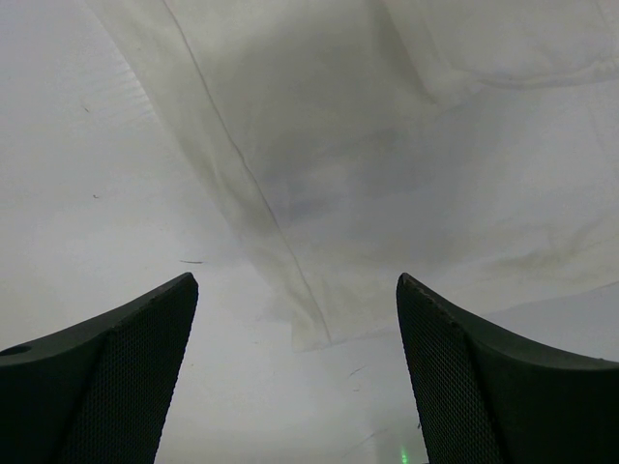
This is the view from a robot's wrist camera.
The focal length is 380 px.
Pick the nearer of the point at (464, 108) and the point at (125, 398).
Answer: point at (125, 398)
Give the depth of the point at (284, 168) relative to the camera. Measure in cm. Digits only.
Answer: 17.5
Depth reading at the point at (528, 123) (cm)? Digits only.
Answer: 15.7
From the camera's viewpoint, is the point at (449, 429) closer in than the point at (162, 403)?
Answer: yes
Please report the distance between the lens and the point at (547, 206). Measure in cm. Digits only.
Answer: 17.7
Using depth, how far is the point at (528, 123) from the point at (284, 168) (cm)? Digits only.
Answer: 10.6
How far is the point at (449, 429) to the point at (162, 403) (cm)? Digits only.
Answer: 8.4
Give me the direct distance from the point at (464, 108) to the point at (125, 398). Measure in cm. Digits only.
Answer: 15.7
